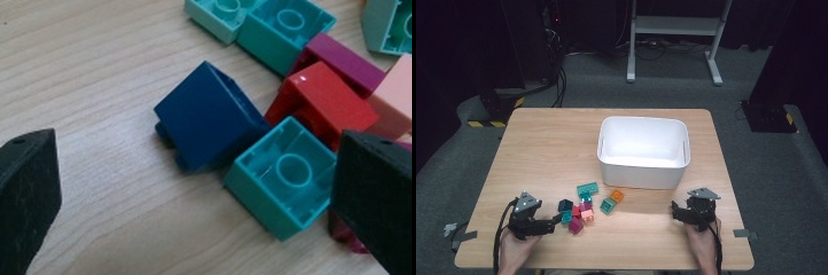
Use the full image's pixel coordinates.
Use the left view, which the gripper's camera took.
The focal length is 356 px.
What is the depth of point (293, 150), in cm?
13.6
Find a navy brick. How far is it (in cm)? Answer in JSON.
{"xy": [208, 117], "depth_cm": 13.1}
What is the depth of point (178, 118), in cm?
13.8
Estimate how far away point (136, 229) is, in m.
0.132
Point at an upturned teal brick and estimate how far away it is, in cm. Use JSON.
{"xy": [280, 178], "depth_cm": 12.5}
